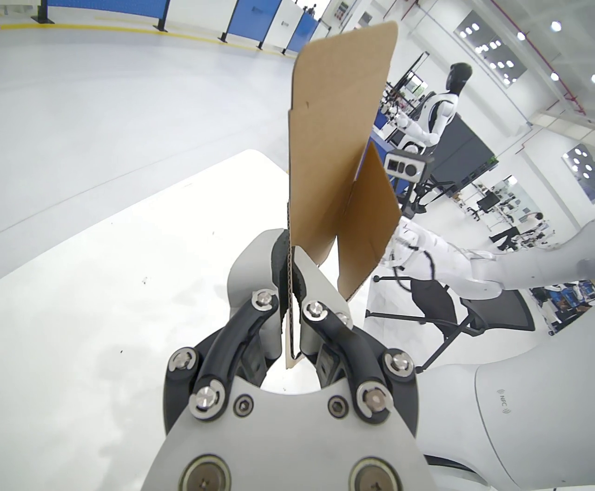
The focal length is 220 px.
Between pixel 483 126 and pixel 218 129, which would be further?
pixel 483 126

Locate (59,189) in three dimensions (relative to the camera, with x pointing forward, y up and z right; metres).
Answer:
(0.999, 0.304, -1.110)

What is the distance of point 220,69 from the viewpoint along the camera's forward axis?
278.0cm

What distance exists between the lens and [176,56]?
92.64 inches

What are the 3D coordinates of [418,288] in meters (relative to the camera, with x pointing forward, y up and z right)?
(1.471, -0.245, 0.860)

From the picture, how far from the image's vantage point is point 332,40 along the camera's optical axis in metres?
0.07

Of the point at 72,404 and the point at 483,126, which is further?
the point at 483,126

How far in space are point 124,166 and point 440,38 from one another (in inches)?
284.34

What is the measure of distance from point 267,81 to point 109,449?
4.44m

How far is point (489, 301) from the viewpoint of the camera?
133.7 cm

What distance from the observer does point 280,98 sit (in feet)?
11.12

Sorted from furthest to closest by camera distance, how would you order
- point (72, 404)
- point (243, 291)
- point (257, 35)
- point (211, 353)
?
point (257, 35) → point (72, 404) → point (243, 291) → point (211, 353)

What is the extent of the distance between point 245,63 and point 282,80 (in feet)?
2.64

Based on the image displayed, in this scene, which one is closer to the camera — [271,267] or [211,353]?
[211,353]

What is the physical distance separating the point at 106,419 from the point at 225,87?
3.24 meters

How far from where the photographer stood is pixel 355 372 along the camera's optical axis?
0.212 ft

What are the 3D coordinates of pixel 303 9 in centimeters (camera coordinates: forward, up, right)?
(429.5, 504.8, 29.2)

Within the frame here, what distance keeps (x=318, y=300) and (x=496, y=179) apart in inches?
288.40

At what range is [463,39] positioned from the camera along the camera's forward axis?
4546mm

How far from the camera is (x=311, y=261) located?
0.389ft

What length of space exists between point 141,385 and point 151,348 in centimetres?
4.9

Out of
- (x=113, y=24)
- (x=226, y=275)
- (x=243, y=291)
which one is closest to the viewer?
(x=243, y=291)

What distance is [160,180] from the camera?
1368 millimetres
